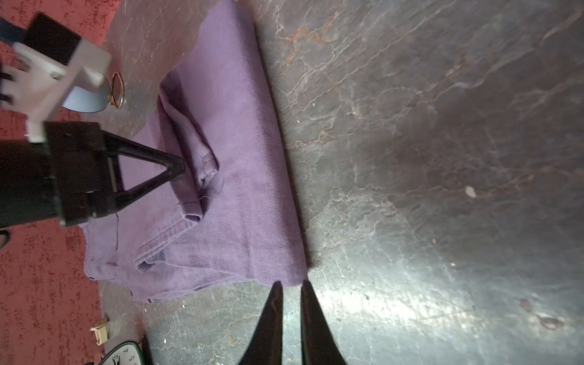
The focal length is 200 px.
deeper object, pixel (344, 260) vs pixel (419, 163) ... pixel (344, 260)
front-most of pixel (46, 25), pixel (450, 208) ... pixel (450, 208)
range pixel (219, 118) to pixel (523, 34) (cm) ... 21.3
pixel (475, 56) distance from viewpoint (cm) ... 10.9
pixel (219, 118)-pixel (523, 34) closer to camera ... pixel (523, 34)
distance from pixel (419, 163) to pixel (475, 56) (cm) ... 5.8
